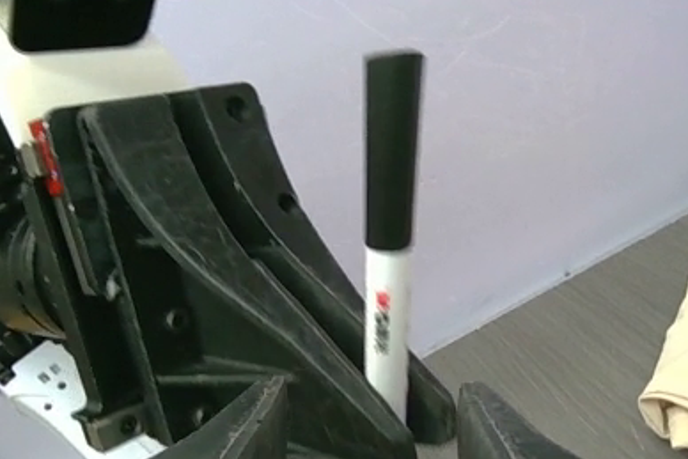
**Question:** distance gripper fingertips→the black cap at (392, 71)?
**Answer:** 0.066 m

